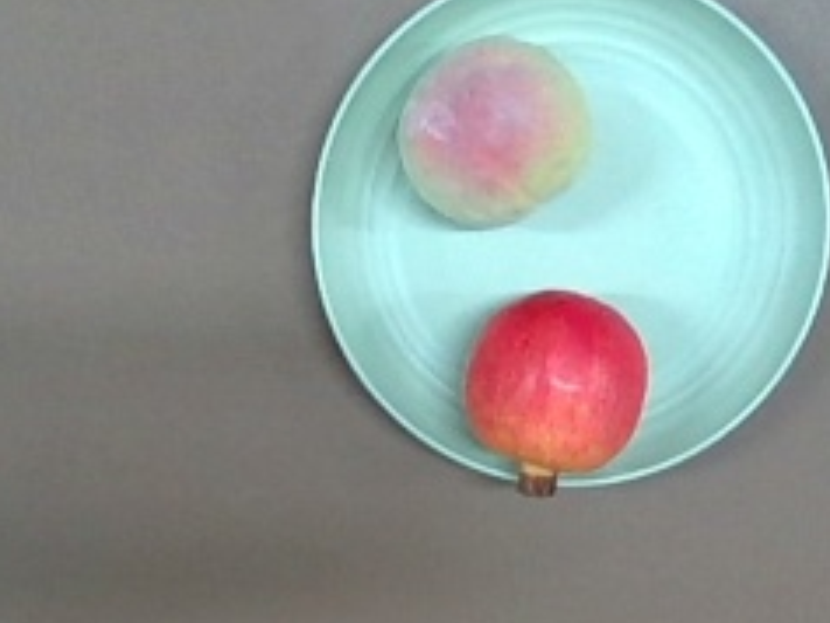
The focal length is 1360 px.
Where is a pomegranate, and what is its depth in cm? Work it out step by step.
Pixel: (558, 369)
Endpoints: (484, 439), (632, 327)
Span in pixels = sqrt((632 - 484)^2 + (439 - 327)^2) = 186 px
True span: about 7.7 cm
Depth = focal length * true span / span in pixels = 1360 * 7.7 / 186 = 56.3 cm
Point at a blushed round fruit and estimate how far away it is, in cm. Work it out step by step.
Pixel: (495, 131)
Endpoints: (425, 201), (561, 65)
Span in pixels = sqrt((561 - 425)^2 + (201 - 65)^2) = 192 px
True span: about 7.6 cm
Depth = focal length * true span / span in pixels = 1360 * 7.6 / 192 = 53.8 cm
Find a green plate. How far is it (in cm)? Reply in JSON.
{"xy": [698, 218], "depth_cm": 59.8}
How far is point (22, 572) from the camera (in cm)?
64.7
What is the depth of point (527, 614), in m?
0.652
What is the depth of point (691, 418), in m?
0.612
